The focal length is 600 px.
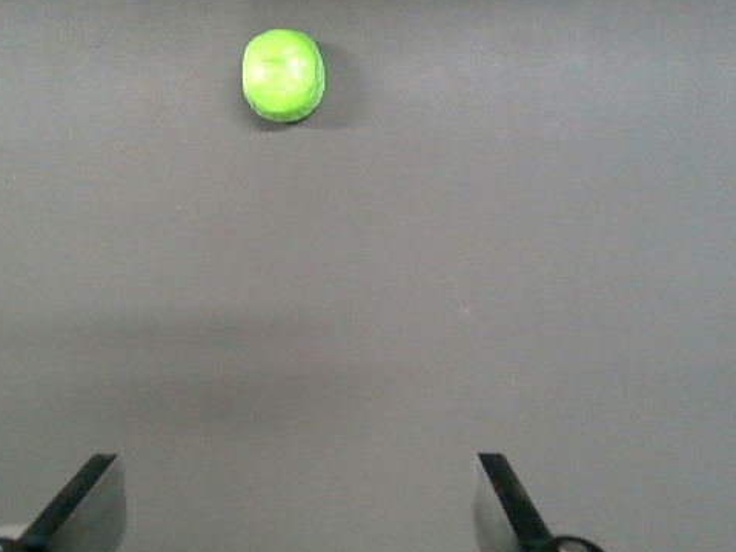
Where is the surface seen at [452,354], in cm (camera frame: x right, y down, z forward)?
(8.1, 7.6, 58.6)

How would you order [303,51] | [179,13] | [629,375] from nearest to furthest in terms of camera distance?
1. [303,51]
2. [179,13]
3. [629,375]

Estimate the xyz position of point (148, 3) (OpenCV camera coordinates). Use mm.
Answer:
(-197, -244, 514)

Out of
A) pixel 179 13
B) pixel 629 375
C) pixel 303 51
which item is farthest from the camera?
pixel 629 375

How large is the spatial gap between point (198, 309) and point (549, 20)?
1.361 feet

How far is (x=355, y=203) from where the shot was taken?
0.554 m

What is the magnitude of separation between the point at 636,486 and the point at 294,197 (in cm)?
44.7

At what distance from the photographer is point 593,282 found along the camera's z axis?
1.876 ft

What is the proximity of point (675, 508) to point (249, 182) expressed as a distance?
0.534m

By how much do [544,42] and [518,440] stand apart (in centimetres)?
37.7

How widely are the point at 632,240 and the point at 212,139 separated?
0.399 meters

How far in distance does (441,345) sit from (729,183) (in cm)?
29.6

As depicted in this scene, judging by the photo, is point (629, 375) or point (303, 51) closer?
point (303, 51)

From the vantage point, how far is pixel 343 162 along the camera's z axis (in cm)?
54.6

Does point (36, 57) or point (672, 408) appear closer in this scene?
point (36, 57)

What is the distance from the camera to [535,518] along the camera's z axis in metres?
0.121

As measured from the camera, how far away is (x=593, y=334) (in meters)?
0.583

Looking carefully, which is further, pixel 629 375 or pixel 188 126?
pixel 629 375

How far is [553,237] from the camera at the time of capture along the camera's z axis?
22.14 inches

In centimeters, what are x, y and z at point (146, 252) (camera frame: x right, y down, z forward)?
(-21.4, -2.2, 56.2)

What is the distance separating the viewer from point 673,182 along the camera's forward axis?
55.2 centimetres

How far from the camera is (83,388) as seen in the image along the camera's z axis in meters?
0.592

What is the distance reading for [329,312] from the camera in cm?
57.6
